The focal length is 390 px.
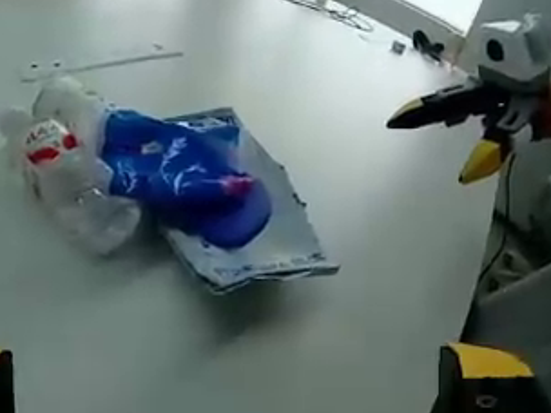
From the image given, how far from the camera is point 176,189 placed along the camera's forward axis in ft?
0.86

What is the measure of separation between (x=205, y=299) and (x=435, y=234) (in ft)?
1.01

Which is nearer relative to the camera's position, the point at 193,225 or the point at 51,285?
the point at 51,285

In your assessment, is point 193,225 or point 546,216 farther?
point 546,216

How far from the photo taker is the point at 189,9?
0.84 metres

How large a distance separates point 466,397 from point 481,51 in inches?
14.36

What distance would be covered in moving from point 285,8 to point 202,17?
0.53 metres

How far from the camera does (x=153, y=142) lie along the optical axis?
279mm

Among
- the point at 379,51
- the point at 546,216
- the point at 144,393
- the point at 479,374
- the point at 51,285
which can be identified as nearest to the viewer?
the point at 479,374

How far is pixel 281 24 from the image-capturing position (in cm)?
100.8

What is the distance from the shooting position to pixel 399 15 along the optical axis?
217.7 centimetres

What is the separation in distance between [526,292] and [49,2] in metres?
0.98

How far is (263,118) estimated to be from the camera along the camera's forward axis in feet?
1.69

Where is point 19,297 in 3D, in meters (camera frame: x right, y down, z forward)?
(-0.170, 0.065, 0.210)

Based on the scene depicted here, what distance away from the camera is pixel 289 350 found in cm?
26.3

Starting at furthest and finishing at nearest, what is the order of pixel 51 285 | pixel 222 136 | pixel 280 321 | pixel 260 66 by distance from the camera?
pixel 260 66 > pixel 222 136 > pixel 280 321 > pixel 51 285

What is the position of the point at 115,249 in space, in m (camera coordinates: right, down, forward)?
(-0.122, 0.034, 0.273)

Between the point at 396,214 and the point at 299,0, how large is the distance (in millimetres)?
1405

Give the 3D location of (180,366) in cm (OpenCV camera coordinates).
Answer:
(-5.8, 10.4, 22.5)

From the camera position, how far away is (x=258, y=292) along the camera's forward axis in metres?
0.29

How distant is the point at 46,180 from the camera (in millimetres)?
247

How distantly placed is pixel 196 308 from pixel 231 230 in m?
0.07

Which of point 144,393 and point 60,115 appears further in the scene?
point 60,115
